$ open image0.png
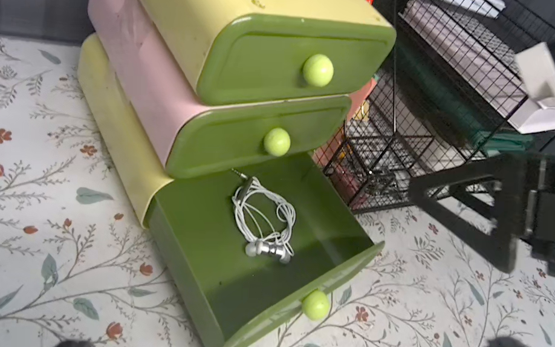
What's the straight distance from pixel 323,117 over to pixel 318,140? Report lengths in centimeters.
4.0 cm
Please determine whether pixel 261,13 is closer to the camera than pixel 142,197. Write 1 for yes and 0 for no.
1
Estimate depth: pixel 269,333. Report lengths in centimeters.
37.7 cm
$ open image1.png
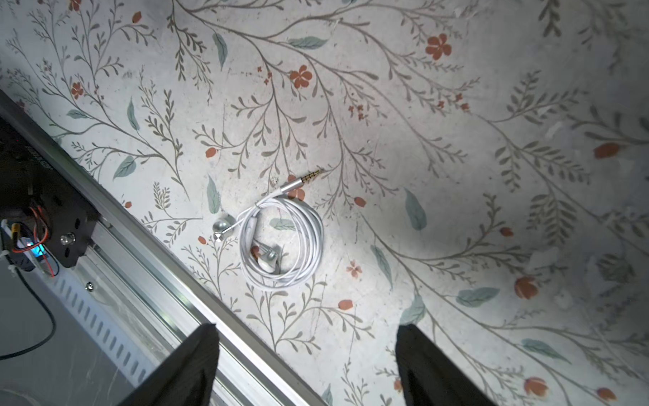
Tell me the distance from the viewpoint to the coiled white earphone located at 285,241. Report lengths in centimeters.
18.9 cm
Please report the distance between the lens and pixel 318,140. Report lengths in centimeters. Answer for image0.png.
43.4 cm
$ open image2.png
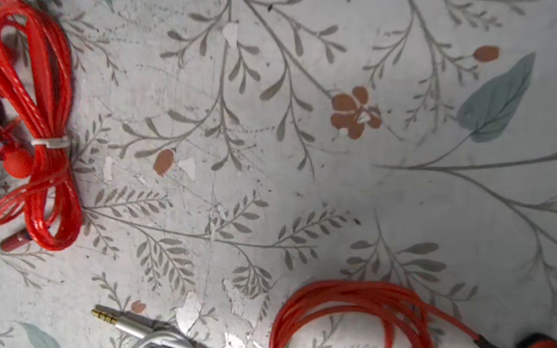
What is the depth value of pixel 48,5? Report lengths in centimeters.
17.3 cm
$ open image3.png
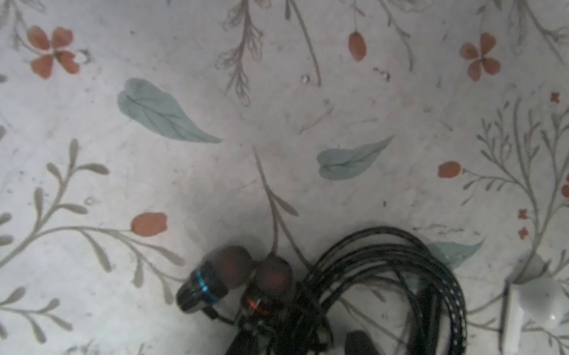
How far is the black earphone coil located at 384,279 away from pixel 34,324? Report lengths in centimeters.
11.4 cm
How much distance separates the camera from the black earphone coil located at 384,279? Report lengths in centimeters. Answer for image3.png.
9.4 cm
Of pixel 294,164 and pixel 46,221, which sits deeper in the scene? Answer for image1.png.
pixel 46,221
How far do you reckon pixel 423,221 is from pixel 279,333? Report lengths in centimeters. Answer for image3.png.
5.9 cm
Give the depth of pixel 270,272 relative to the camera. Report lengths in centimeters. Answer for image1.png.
19.0 cm
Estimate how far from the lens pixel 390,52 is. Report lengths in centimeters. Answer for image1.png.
16.1 cm
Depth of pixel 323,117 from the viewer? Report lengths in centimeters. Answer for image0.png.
39.9 cm
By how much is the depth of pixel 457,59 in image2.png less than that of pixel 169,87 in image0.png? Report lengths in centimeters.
14.8 cm
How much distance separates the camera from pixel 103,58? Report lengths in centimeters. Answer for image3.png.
8.7 cm
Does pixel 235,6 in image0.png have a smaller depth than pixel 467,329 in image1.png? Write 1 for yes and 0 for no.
0
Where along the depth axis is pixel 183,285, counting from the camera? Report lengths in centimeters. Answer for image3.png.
8.6 cm
